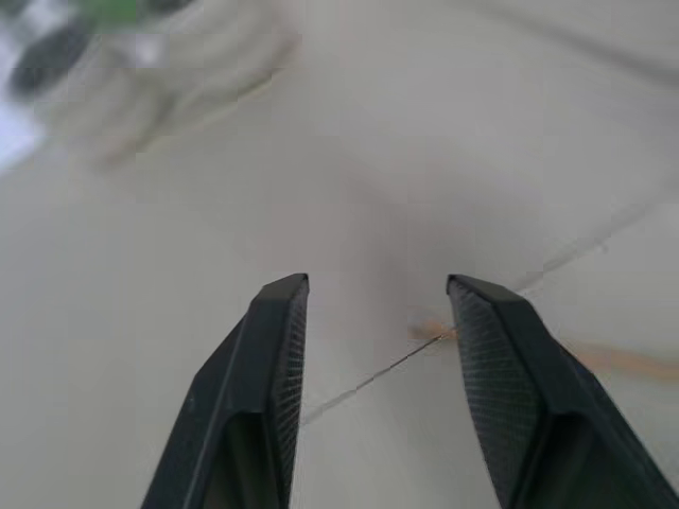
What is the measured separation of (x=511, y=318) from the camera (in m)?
0.072

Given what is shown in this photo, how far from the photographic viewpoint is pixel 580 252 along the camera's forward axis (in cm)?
20.5

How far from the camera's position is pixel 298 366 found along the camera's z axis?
82 mm

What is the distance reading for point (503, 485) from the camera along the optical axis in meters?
0.070

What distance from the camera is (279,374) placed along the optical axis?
0.210 ft

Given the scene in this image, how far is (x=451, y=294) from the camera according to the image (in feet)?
0.343

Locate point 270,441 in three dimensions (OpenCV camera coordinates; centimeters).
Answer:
(-1.0, 2.7, 6.1)

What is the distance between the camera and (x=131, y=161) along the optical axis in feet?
1.191

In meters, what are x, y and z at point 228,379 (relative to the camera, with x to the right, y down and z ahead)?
(-0.017, 0.018, 0.062)

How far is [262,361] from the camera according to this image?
0.209 ft

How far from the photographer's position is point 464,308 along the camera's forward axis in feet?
0.301
